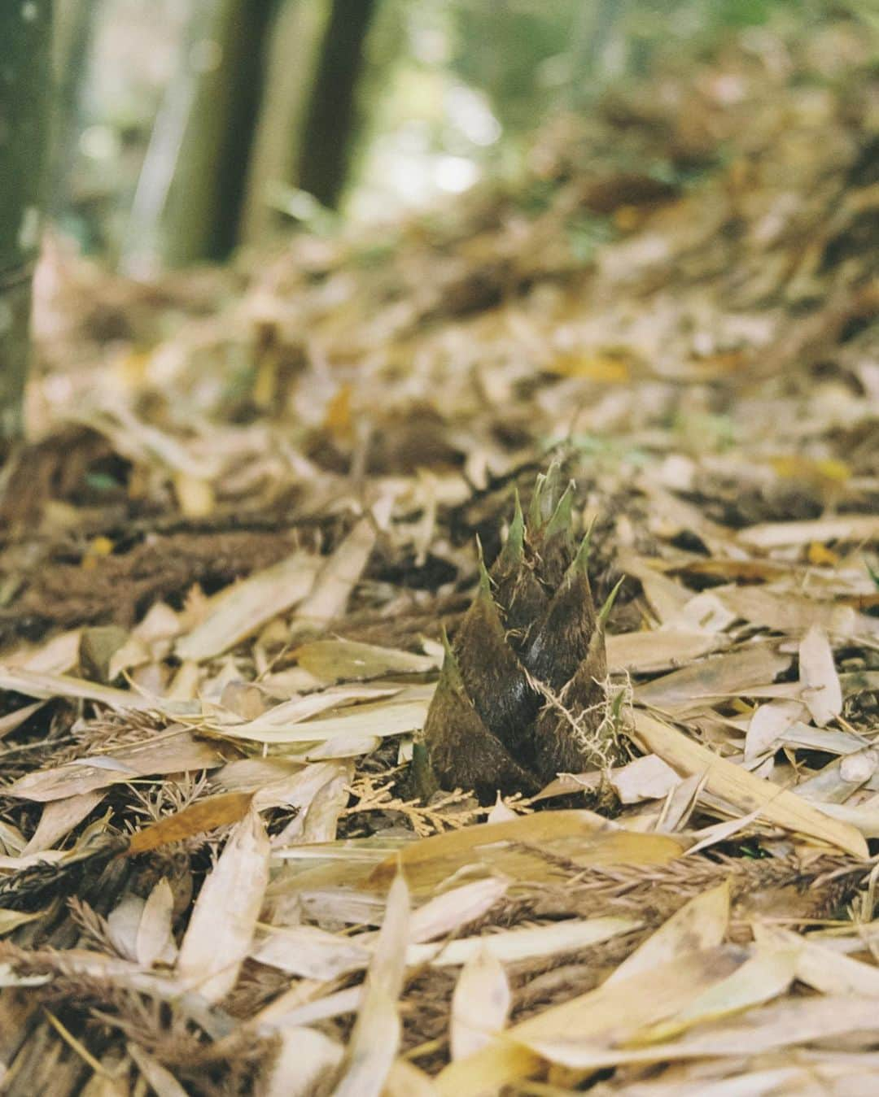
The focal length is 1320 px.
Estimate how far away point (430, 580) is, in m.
0.646
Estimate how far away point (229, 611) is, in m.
0.620
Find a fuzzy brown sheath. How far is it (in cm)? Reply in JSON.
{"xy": [522, 667], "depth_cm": 47.4}
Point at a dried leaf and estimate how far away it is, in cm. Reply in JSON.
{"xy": [744, 786], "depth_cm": 49.0}
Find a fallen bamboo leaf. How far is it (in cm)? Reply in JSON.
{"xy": [520, 835], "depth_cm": 46.0}
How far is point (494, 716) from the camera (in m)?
0.478
